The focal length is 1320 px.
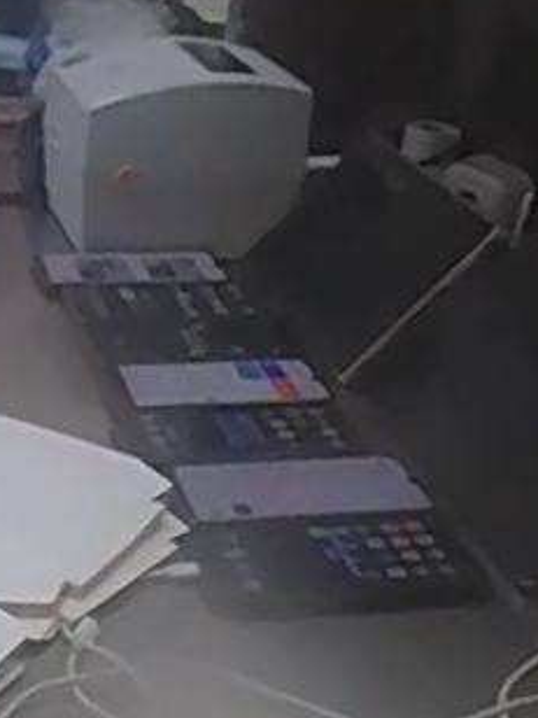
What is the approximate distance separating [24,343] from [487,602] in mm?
517

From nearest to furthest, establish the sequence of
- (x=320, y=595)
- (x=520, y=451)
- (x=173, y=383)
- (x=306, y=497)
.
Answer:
1. (x=320, y=595)
2. (x=306, y=497)
3. (x=173, y=383)
4. (x=520, y=451)

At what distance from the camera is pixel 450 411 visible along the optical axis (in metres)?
1.231

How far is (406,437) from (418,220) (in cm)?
20.9

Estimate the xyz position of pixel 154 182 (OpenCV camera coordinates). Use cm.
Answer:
(-10.6, -16.1, 123.7)

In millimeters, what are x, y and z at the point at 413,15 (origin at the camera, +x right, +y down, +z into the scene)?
(156, -372, 1506)

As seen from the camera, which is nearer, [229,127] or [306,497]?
[306,497]

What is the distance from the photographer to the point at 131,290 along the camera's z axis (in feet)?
3.849

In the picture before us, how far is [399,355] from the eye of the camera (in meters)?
1.294

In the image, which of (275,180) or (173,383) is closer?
(173,383)

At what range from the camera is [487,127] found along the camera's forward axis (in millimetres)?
1575

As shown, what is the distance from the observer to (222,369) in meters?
1.021

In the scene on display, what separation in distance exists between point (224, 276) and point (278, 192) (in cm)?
10.9

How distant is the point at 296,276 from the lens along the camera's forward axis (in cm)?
128.4

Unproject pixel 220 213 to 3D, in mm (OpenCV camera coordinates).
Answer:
(-47, -136, 1272)

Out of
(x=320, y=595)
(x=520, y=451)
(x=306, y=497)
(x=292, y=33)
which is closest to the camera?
(x=320, y=595)

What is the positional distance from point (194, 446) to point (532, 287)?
0.471 meters

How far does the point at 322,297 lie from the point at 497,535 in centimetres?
28.9

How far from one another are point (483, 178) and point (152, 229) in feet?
1.219

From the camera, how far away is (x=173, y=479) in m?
0.854

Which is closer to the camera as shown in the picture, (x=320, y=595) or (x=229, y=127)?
(x=320, y=595)

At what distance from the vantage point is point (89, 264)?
1.208m

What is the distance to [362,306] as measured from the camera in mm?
1280
